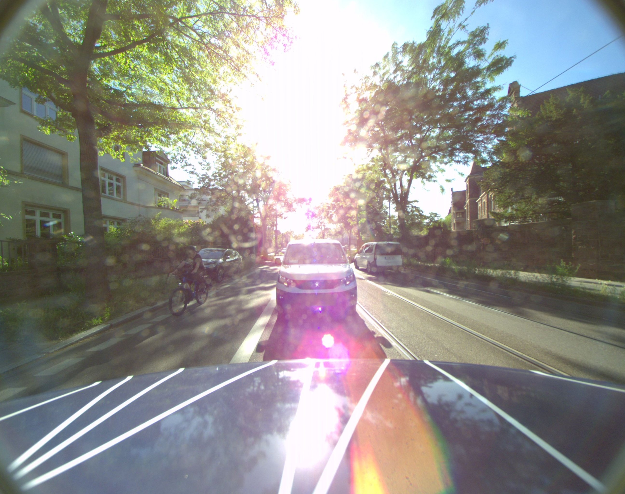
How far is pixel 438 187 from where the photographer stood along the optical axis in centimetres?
1741

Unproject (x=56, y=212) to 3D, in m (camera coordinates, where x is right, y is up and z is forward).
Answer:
(-13.99, 1.99, 11.93)

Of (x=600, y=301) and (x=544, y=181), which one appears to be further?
(x=544, y=181)

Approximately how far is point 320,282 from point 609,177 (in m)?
17.0

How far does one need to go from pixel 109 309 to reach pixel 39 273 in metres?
4.03

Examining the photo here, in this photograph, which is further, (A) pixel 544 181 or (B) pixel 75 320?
(A) pixel 544 181

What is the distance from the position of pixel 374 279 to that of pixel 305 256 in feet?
19.0

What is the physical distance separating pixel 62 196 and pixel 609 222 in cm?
2441

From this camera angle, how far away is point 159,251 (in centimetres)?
1303

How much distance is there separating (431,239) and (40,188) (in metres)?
24.4

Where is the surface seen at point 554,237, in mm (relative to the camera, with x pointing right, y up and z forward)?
(9933, 506, 9038)

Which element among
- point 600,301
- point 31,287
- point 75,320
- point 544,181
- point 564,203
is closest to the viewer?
point 75,320

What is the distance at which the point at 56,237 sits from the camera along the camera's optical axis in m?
11.6

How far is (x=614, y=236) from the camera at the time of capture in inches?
288

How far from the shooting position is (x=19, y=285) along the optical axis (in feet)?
20.8

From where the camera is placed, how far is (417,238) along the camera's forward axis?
66.0 feet

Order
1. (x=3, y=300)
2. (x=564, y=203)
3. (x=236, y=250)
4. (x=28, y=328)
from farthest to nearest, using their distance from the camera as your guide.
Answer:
(x=236, y=250) → (x=564, y=203) → (x=3, y=300) → (x=28, y=328)

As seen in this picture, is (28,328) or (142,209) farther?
(142,209)

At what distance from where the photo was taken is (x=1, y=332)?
12.8ft

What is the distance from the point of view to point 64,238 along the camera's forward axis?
11.3m

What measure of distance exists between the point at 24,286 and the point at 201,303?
531 cm

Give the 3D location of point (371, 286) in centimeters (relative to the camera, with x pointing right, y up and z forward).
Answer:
(241, -152, 908)

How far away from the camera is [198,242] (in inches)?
853
